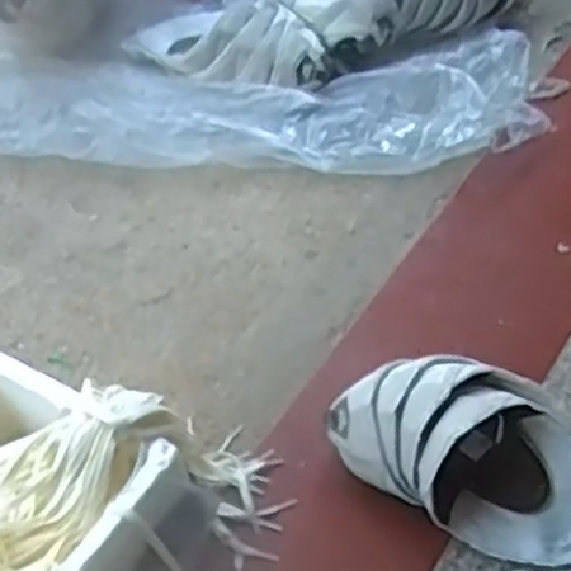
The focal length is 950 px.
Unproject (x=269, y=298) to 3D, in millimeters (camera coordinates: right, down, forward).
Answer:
(-19, 16, 1124)

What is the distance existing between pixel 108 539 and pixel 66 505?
50 mm

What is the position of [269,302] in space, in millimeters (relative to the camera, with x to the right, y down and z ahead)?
(-19, 20, 1119)

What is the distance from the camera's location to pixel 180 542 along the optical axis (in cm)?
82.5

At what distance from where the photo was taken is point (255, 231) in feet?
3.965

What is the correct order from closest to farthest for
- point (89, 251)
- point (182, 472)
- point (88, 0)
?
1. point (182, 472)
2. point (89, 251)
3. point (88, 0)

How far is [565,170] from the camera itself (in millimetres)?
1259

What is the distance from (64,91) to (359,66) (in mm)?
411

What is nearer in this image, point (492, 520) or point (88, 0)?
point (492, 520)

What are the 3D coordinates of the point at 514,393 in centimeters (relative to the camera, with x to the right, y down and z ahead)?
(21.6, 10.2, 88.5)

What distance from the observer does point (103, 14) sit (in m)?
1.475

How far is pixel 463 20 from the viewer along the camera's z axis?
4.625 ft

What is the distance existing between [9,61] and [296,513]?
80.5 cm

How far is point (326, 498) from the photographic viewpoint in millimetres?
944

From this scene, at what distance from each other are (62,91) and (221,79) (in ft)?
0.701

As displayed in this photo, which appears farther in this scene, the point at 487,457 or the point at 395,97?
the point at 395,97

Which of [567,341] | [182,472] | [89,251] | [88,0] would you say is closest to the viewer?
[182,472]

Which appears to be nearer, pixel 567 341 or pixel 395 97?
pixel 567 341

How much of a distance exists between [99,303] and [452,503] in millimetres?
489

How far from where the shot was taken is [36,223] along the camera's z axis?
123.5cm

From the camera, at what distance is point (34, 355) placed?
1.097 meters

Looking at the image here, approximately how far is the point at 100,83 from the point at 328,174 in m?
0.345

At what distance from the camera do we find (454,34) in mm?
1405
